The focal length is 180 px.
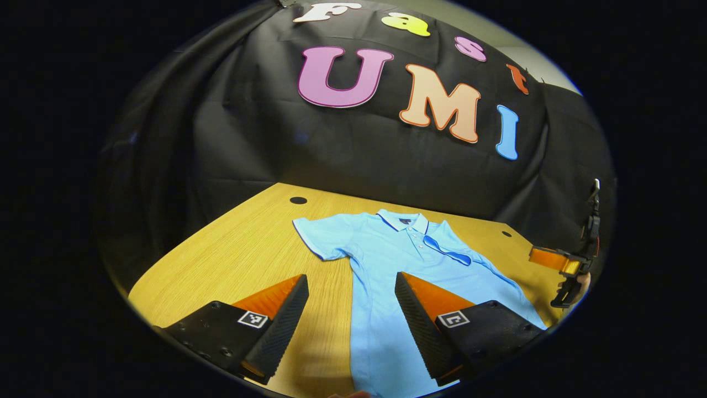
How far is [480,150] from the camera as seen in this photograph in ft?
1.753

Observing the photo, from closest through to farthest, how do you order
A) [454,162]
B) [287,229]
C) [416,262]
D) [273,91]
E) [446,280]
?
[446,280], [416,262], [287,229], [273,91], [454,162]

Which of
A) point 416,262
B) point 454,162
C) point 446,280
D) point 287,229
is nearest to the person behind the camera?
point 446,280

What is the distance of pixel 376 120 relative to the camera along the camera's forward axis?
51.2 cm

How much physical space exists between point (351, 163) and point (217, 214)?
59.2 cm

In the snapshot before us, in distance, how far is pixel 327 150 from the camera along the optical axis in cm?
55.1

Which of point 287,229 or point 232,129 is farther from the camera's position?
point 232,129

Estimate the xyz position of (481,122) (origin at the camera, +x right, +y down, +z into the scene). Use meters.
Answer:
(0.502, -0.361, 0.488)

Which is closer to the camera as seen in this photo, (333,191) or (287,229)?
(287,229)

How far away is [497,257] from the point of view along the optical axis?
0.339 metres

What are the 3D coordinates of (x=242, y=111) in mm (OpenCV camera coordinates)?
(-397, -371, 456)

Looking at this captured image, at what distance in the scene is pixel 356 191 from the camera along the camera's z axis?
60.6 cm

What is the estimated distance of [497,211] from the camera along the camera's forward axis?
62.4cm

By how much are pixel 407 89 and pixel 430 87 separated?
0.091 metres

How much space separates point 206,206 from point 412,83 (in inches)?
37.59

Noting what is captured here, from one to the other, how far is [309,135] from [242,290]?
522 mm

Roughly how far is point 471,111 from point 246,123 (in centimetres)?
83.0

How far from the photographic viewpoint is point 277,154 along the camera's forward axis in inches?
21.58

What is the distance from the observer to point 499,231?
51.6cm

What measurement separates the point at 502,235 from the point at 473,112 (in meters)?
0.548

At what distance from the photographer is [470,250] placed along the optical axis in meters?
0.354

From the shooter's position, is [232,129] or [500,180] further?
[500,180]

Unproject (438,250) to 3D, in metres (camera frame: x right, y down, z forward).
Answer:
(0.194, 0.121, 0.359)
